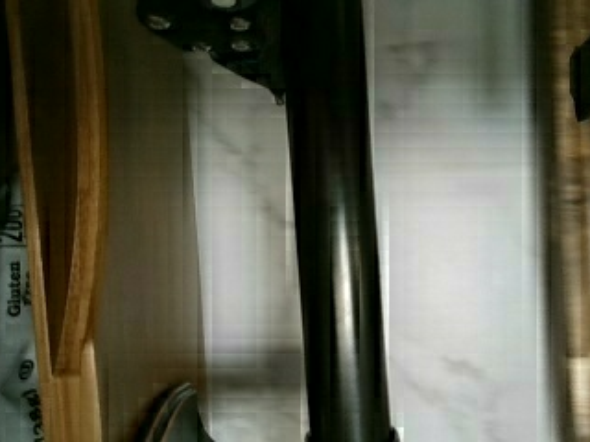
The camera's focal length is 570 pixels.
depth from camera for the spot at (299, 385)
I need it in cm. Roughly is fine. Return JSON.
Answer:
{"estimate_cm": 23}
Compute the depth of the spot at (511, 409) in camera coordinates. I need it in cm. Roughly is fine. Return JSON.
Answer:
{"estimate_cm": 22}
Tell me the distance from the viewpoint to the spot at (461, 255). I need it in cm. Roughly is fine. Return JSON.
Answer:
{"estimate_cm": 22}
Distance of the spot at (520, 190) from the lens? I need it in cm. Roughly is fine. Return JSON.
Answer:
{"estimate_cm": 22}
